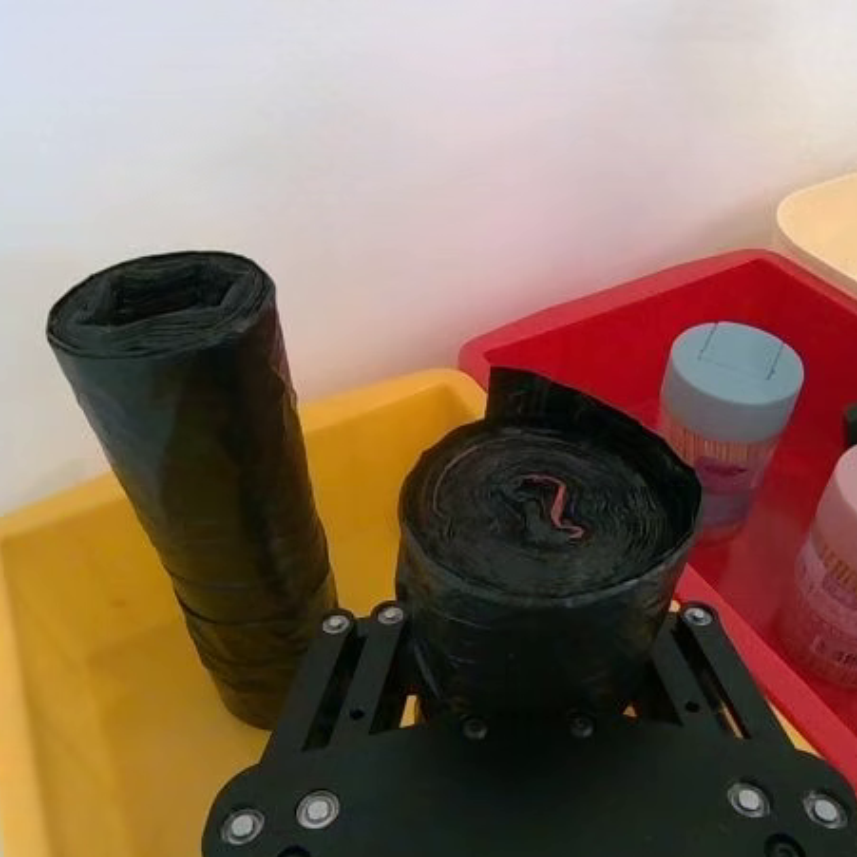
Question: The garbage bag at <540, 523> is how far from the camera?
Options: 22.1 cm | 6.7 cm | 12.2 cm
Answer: 12.2 cm

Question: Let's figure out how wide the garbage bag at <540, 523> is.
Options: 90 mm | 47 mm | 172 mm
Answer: 47 mm

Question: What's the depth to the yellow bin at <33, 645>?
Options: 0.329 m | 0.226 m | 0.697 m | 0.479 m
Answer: 0.226 m

